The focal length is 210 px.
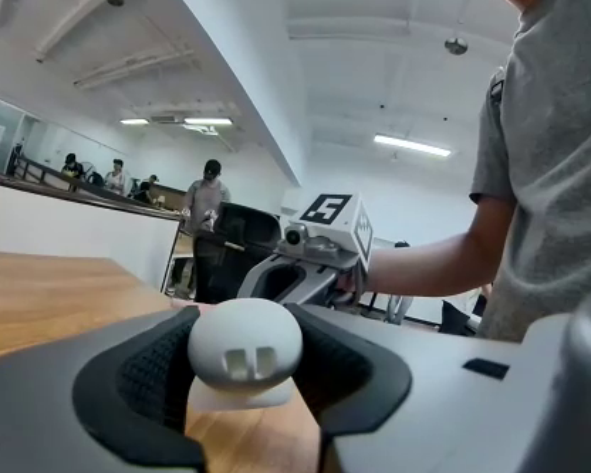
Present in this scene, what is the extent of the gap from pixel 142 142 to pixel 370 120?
572.0cm

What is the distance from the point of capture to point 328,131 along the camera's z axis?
13.669ft

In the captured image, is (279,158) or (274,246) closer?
(274,246)

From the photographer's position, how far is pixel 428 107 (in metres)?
2.937

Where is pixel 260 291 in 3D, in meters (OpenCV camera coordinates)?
(-0.035, 0.060, 0.229)

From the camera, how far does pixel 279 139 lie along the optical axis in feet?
8.448

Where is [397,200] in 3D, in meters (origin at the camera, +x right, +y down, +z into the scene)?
(2.122, -0.680, 4.452)

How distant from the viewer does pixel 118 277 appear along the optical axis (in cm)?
63.6

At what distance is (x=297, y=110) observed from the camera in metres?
3.002

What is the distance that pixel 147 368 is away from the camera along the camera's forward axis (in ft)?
0.172

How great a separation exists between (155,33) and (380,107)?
380.1 centimetres

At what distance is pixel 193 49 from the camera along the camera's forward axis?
1.015 metres

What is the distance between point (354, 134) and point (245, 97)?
3.058 m

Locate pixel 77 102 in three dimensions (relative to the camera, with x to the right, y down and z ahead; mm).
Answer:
(-5335, -3300, 2943)

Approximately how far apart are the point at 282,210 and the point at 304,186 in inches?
28.20

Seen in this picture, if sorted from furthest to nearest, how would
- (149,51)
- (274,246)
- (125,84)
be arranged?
(125,84) > (149,51) > (274,246)

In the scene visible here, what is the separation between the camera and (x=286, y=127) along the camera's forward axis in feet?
8.936

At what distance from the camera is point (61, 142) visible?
9.749 feet

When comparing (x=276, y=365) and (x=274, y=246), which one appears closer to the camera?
(x=276, y=365)

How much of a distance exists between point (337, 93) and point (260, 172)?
2.331 m

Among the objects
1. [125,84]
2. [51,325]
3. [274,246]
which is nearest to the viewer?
[51,325]

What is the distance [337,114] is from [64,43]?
5.696 m

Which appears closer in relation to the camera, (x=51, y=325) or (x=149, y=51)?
(x=51, y=325)
